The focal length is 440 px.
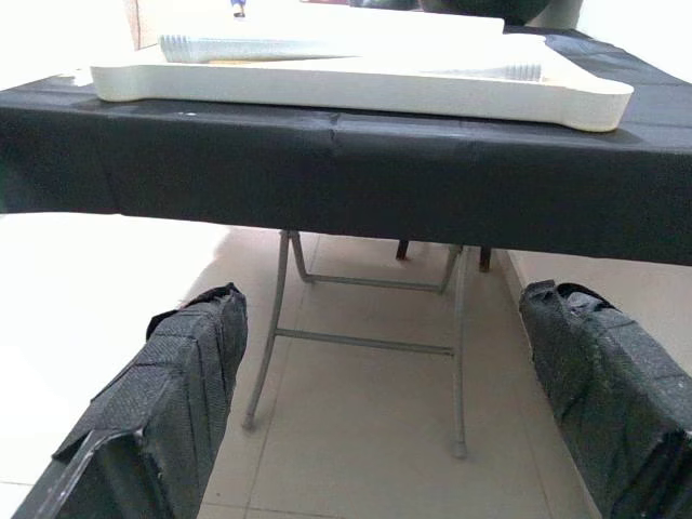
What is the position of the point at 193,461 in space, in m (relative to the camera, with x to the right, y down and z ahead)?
(-0.026, 0.035, 0.074)

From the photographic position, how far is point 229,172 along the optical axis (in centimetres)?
42.2

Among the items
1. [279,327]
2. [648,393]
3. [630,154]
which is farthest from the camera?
[279,327]

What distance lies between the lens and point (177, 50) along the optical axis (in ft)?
1.48

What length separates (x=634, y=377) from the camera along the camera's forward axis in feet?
0.22

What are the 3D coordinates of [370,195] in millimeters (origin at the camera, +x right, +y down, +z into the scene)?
(23, -57, 406)

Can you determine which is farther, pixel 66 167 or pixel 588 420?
pixel 66 167

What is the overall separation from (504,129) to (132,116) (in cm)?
35.4

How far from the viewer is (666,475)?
0.200ft

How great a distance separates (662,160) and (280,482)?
836 millimetres

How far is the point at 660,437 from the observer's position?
6.0 cm

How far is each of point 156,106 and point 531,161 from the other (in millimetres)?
371

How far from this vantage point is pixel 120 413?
6.2 centimetres

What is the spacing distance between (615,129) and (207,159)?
0.39 m

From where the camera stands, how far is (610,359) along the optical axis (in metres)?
0.07

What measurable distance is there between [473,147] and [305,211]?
16.5cm

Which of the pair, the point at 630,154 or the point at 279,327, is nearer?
the point at 630,154

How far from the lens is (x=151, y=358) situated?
73 mm

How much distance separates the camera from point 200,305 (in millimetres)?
91

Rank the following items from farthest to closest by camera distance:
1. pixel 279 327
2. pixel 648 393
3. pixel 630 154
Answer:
pixel 279 327 → pixel 630 154 → pixel 648 393

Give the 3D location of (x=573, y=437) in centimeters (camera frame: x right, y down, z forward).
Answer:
(4.3, 3.4, 8.2)

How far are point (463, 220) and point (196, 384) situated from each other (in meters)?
0.36

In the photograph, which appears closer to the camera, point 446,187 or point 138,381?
point 138,381
